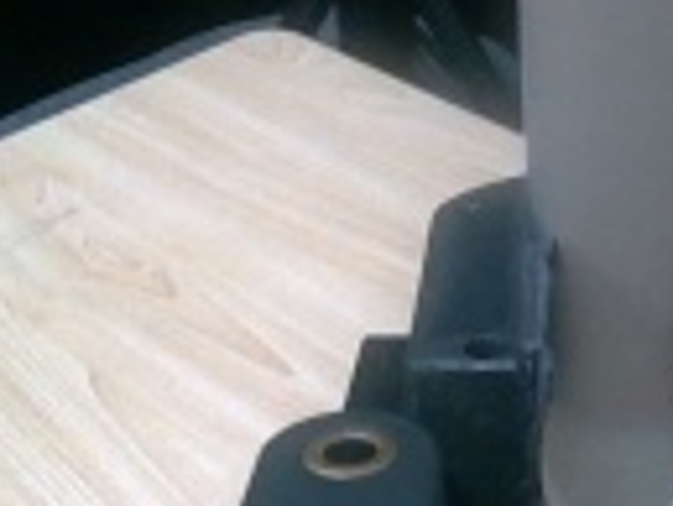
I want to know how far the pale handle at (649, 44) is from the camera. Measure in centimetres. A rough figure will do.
~8 centimetres
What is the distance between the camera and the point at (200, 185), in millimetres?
~557 millimetres
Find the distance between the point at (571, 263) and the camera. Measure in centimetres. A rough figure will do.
~9 centimetres
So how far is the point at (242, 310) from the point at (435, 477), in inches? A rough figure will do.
~16 inches
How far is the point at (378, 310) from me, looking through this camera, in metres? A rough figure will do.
~0.48 metres
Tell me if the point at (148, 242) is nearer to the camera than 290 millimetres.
No
